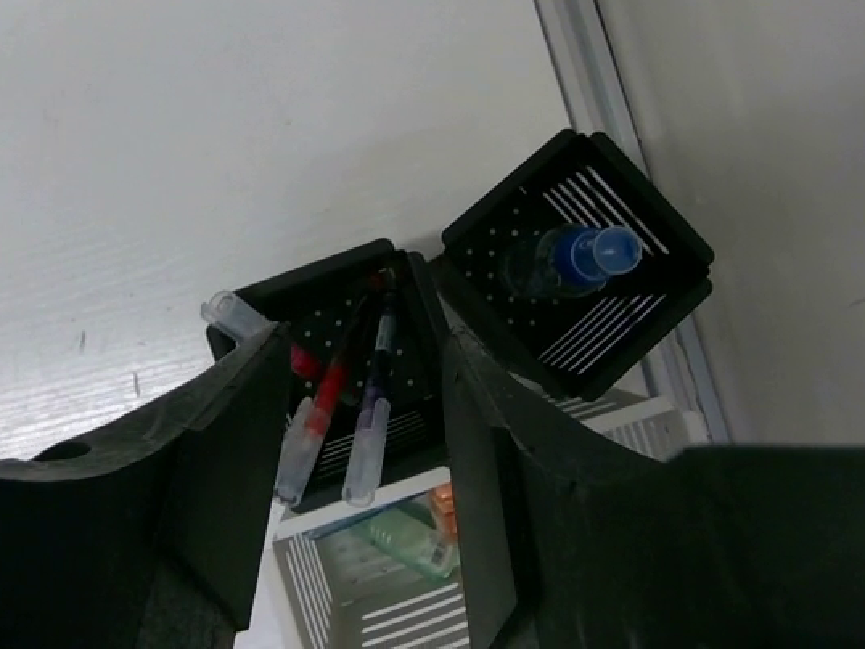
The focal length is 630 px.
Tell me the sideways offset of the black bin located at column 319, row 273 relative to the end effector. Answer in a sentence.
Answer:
With respect to the gripper tips, the lateral displacement of the black bin located at column 319, row 273 is 2.1 centimetres to the left.
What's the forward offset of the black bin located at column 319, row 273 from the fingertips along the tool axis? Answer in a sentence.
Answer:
Along the tool axis, the black bin located at column 319, row 273 sits beyond the tool tip by 6.6 centimetres.
